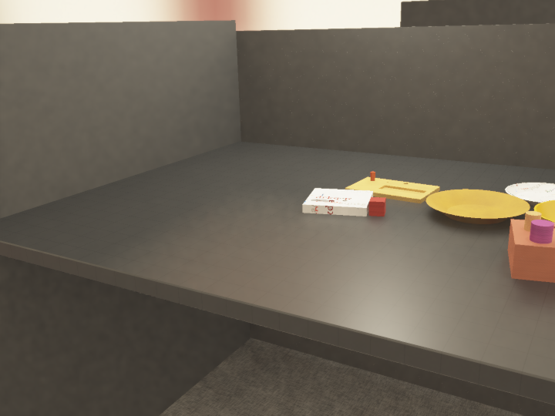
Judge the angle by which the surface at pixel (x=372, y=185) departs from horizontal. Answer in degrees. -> 0 degrees
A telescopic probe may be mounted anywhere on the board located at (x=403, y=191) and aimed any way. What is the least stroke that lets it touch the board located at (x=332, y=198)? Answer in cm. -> 1.8 centimetres
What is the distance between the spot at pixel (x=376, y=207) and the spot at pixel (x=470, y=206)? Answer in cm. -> 19.4 centimetres
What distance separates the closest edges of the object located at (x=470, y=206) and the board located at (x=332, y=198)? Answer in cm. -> 11.0 centimetres
